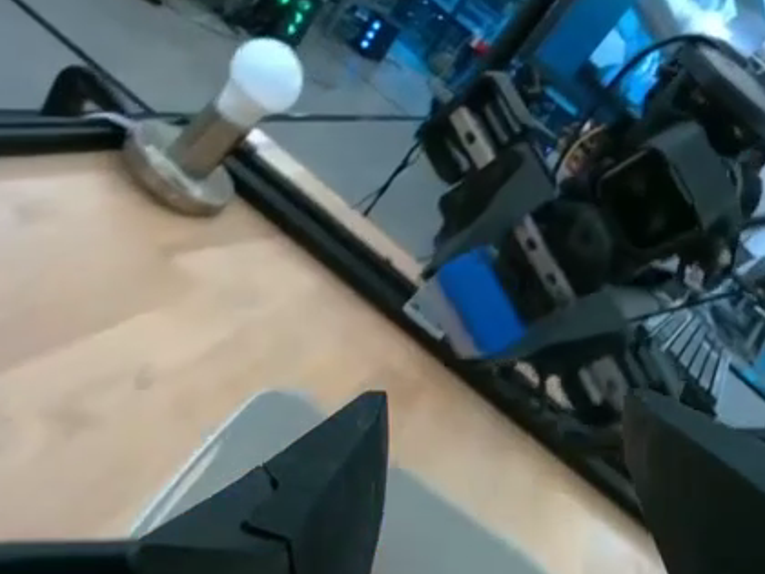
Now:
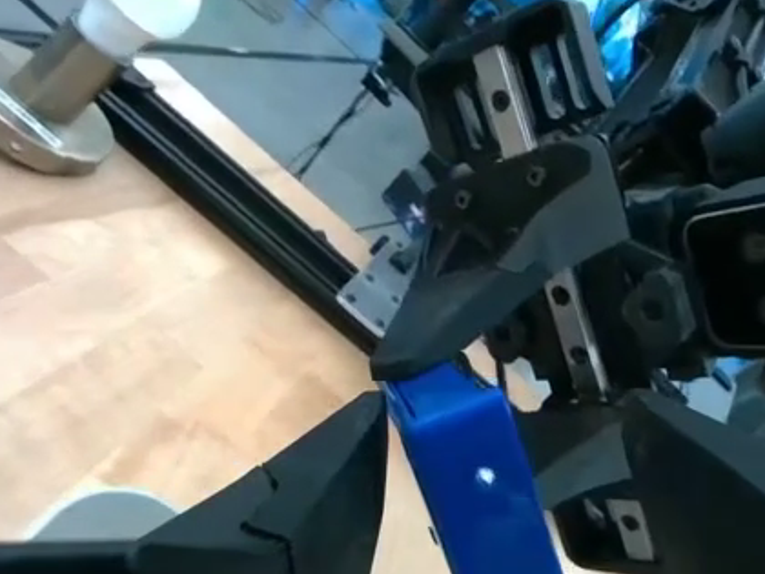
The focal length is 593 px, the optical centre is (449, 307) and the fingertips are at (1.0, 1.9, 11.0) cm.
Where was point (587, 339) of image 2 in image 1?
[554, 269]
